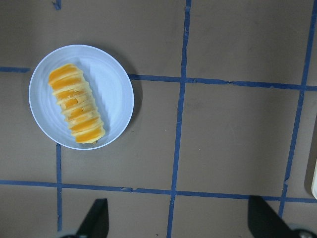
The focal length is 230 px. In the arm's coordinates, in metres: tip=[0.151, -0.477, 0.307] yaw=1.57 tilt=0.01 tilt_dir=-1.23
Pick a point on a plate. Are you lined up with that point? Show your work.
Plate: pixel (115, 89)
Where the gripper would land: (167, 129)
Gap right in the image ~ -0.102 m
Gap up in the image ~ 0.084 m
Image right, in the arm's axes = (cos(yaw), sin(yaw)) = (cos(1.57), sin(1.57)) = (0.001, 1.000)
Image up, in the arm's axes = (-sin(yaw), cos(yaw)) = (-1.000, 0.001)
Move = gap right * image right + gap up * image up = -0.102 * (0.001, 1.000) + 0.084 * (-1.000, 0.001) = (-0.084, -0.102) m
Goal = tip + move = (0.151, -0.477) + (-0.084, -0.102) = (0.067, -0.579) m
Distance to move = sqrt((-0.084)**2 + (-0.102)**2) = 0.132 m
Lined up (within 0.02 m)? 0.132 >= 0.02, so no
